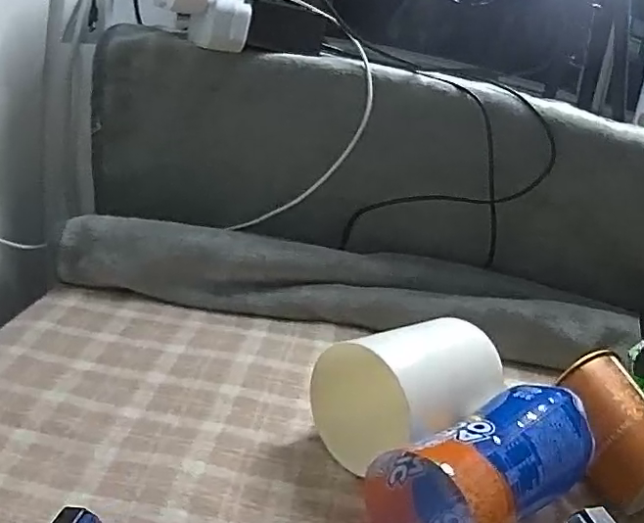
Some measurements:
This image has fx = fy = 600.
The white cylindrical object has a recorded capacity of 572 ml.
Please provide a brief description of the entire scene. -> A surface with a beige checked pattern holds a white cylindrical object lying on its side, a blue-and-orange item with white lettering, and an orange-brown cup-like object near the right edge. Behind them is a grey fabric-covered backing with a fold along its base. White and black cables hang over the backing, and a white plug is visible at the top.
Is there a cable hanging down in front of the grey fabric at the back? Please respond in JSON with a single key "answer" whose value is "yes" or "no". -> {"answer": "yes"}
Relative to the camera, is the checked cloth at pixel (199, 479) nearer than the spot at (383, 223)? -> yes
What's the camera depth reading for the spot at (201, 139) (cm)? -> 47.1
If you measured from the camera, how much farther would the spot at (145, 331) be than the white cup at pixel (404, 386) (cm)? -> 13.4
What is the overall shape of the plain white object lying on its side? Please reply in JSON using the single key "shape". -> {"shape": "cylinder"}
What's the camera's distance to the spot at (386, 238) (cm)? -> 48.1
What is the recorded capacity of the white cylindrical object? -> 572 ml
